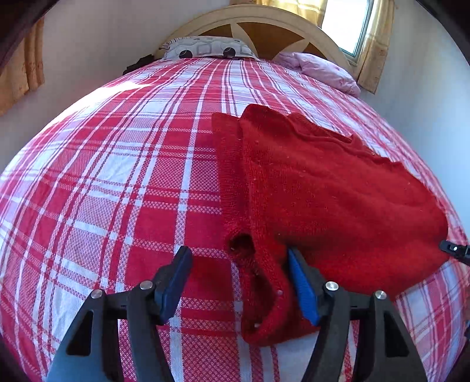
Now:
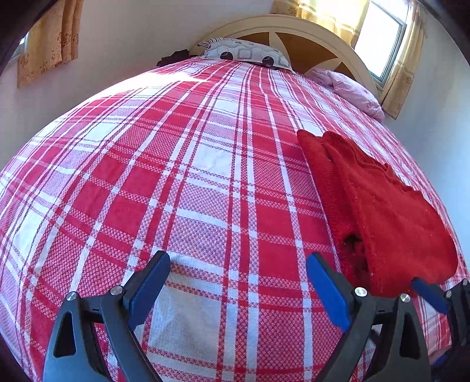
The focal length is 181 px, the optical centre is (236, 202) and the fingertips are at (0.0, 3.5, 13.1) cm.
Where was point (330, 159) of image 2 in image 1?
[240, 138]
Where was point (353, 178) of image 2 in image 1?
[266, 155]
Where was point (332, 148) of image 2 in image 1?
[246, 124]
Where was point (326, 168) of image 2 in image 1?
[229, 150]
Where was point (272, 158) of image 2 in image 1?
[179, 152]
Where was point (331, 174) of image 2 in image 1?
[237, 155]
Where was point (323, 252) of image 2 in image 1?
[213, 258]
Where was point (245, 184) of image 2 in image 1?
[138, 187]
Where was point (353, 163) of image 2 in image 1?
[287, 138]
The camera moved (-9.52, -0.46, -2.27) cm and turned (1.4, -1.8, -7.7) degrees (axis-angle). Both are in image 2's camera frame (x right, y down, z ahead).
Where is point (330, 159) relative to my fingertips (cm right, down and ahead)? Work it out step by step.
Match in image 1: (240, 138)
Lens distortion: too large to triangulate
Estimated depth ≈ 19.3 cm
Right of the camera ≈ 11.3 cm
Down from the camera ≈ -5.1 cm
Offset = (right, down, depth) - fingertips = (11.3, -5.1, 19.3) - (0.0, 3.5, 13.1) = (11.3, -8.6, 6.2) cm
Between the fingers? no
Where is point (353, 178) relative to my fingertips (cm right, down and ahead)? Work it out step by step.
Match in image 1: (266, 155)
Lens distortion: too large to triangulate
Estimated depth ≈ 16.7 cm
Right of the camera ≈ 12.7 cm
Down from the camera ≈ -2.6 cm
Offset = (right, down, depth) - fingertips = (12.7, -2.6, 16.7) - (0.0, 3.5, 13.1) = (12.7, -6.1, 3.6) cm
Between the fingers? no
